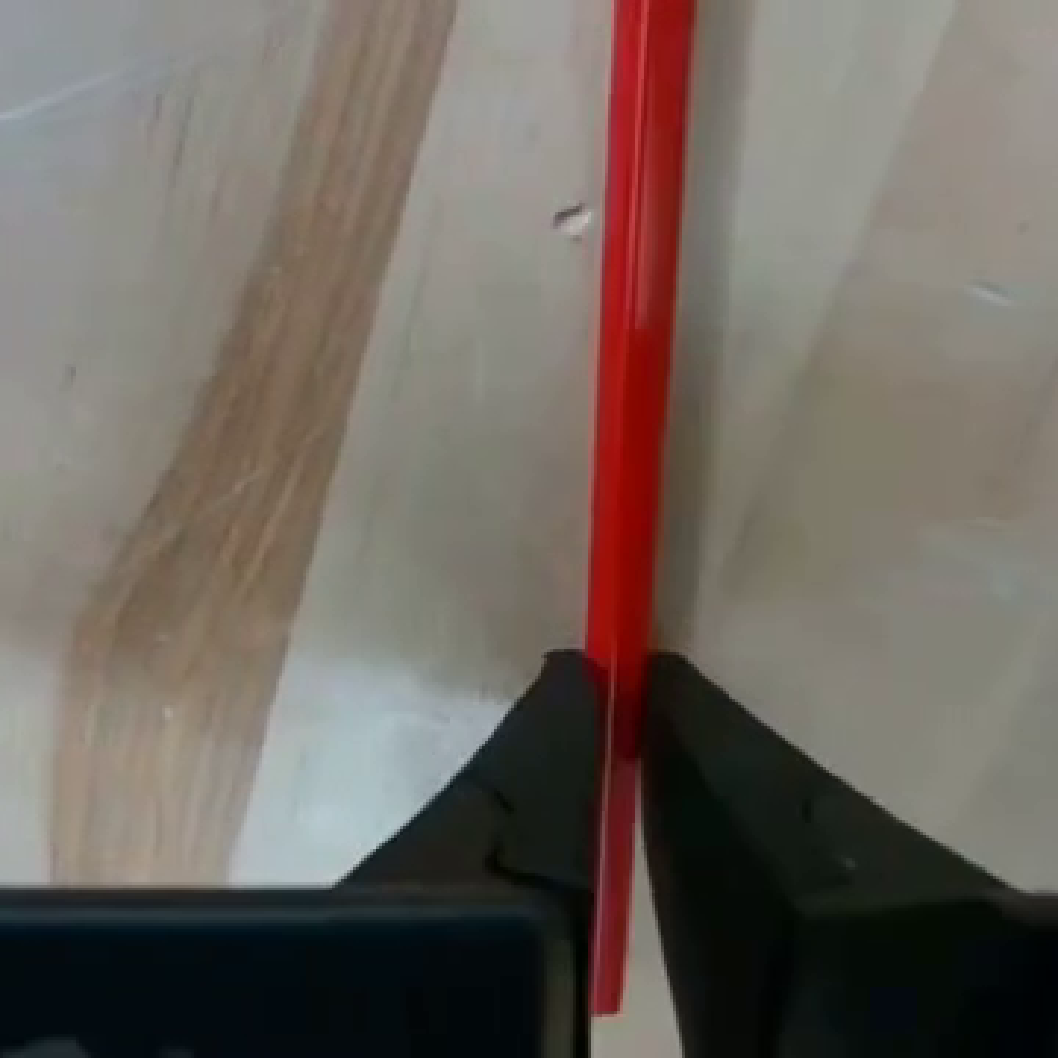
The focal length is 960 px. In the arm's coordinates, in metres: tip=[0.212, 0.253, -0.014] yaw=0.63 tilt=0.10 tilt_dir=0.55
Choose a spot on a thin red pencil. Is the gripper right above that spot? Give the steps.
Thin red pencil: at (615, 636)
Spot straight below the gripper: (635, 702)
Offset right in the picture ≈ -0.002 m
Offset up in the picture ≈ 0.010 m
Picture right, in the arm's axes = (cos(yaw), sin(yaw)) = (cos(0.63), sin(0.63)) = (0.808, 0.589)
Picture up, in the arm's axes = (-sin(yaw), cos(yaw)) = (-0.589, 0.808)
Move = offset right · picture right + offset up · picture up = -0.002 · (0.808, 0.589) + 0.010 · (-0.589, 0.808) = (-0.008, 0.007) m
Target = tip + move = (0.212, 0.253) + (-0.008, 0.007) = (0.204, 0.260) m
Length of the move = √((-0.008)² + 0.007²) = 0.011 m
Lined up (within 0.02 m)? 0.011 < 0.02, so yes
